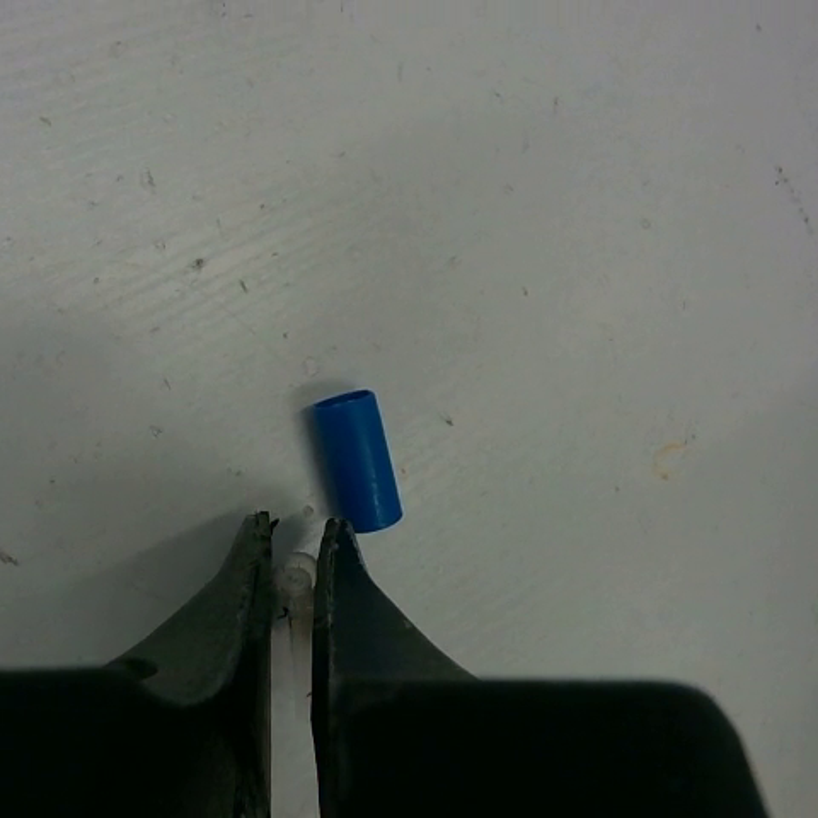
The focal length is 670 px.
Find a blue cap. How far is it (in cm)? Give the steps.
Position in the image: (346, 418)
Opposite edges: (341, 394), (375, 530)
Apparent size = √((375 − 341)² + (530 − 394)²) = 140 px
Actual size ≈ 3.3 cm
Distance = focal length × actual size / apparent size = 670 × 3.3 / 140 = 15.8 cm
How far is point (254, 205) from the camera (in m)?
0.151
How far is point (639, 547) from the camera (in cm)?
20.6
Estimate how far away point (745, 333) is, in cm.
21.9
